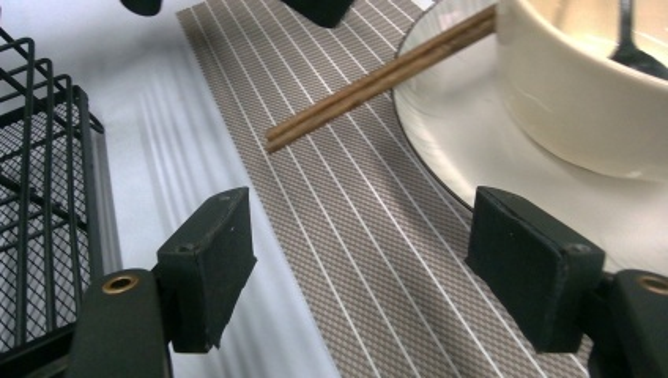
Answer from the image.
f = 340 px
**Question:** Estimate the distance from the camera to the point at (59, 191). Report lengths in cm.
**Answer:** Around 17 cm

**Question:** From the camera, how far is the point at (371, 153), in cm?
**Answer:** Around 18 cm

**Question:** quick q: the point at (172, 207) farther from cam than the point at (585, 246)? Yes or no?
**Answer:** Yes

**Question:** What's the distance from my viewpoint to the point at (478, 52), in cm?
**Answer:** Around 19 cm

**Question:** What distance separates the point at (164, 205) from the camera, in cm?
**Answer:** Around 18 cm

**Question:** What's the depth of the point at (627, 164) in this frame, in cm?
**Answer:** Around 12 cm

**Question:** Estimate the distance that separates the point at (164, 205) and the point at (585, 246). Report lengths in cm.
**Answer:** Around 17 cm

